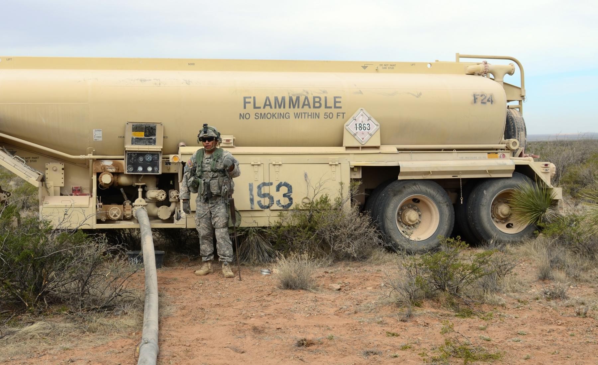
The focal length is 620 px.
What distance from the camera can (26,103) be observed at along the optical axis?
337 inches

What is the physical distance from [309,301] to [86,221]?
3.56 metres

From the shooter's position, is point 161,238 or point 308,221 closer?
point 308,221

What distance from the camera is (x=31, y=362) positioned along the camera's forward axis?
16.1 feet

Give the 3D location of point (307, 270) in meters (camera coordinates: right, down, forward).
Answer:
(0.10, 1.07, 7.52)

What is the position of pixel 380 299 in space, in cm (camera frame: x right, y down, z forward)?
(91, 130, 685)

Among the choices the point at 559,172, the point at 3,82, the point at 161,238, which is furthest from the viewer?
the point at 559,172

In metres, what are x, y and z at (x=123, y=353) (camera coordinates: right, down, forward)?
(-1.46, 1.43, 5.15)

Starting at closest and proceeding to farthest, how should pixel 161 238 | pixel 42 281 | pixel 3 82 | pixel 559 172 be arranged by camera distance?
pixel 42 281
pixel 3 82
pixel 161 238
pixel 559 172

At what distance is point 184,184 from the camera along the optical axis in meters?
8.38

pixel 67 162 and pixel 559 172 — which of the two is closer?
pixel 67 162

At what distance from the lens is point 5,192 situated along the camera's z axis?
9062mm

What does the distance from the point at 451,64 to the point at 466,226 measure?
2.76 metres

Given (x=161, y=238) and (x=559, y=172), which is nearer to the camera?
(x=161, y=238)

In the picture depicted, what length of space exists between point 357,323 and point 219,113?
165 inches

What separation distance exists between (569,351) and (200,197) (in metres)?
4.97

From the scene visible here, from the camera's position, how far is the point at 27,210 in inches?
476

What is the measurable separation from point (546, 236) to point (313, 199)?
3552 millimetres

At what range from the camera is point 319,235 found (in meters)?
9.02

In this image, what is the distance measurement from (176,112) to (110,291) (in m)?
3.20

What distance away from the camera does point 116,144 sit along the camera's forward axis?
8.82 metres

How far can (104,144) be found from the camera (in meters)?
8.80

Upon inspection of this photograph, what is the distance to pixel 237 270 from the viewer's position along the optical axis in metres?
8.77
